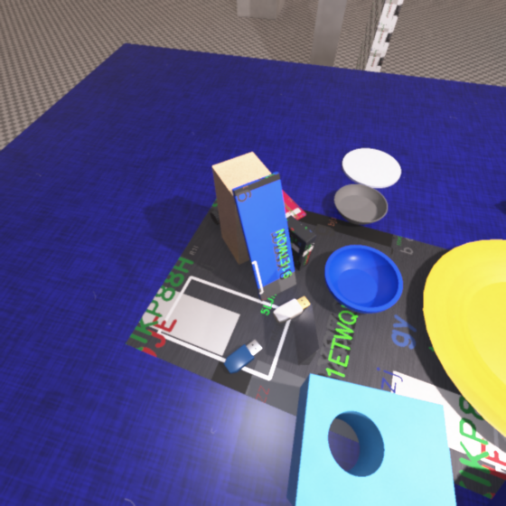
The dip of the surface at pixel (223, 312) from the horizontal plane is 0°.
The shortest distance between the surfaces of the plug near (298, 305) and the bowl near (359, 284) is 1.0 inches.
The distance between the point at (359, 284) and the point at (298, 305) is 3.2 inches.
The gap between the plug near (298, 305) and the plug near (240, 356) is 1.3 inches.
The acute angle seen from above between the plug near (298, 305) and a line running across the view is 29°.
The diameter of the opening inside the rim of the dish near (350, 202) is 2.7 inches.
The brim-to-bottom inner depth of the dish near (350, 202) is 0.5 inches.
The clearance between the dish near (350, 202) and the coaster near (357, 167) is 0.9 inches.
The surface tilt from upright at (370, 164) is 90°.
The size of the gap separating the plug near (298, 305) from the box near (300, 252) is 1.4 inches.
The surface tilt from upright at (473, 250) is 76°.
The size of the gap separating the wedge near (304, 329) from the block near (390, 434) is 0.8 inches.
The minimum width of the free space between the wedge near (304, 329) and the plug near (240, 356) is 1.4 inches.
